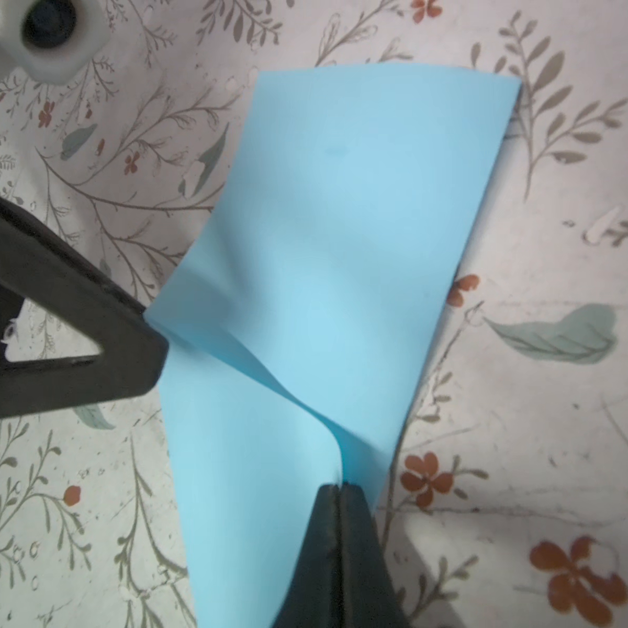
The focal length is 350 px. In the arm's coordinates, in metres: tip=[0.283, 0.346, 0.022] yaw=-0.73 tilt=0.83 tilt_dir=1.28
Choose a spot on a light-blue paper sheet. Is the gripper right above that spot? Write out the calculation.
Light-blue paper sheet: at (298, 306)
Going straight down, the gripper lands at: (347, 500)
Offset right in the picture: about -0.016 m
Offset up in the picture: about 0.054 m
Picture right, in the arm's axes = (cos(yaw), sin(yaw)) = (cos(-0.73), sin(-0.73)) = (0.745, -0.667)
Picture up, in the arm's axes = (-sin(yaw), cos(yaw)) = (0.667, 0.745)
Move = offset right * picture right + offset up * picture up = -0.016 * (0.745, -0.667) + 0.054 * (0.667, 0.745) = (0.024, 0.051) m
Target = tip + move = (0.283, 0.346) + (0.024, 0.051) = (0.307, 0.397) m
Distance to move = sqrt(0.024^2 + 0.051^2) = 0.056 m
Lined up (within 0.02 m)? 0.056 >= 0.02, so no
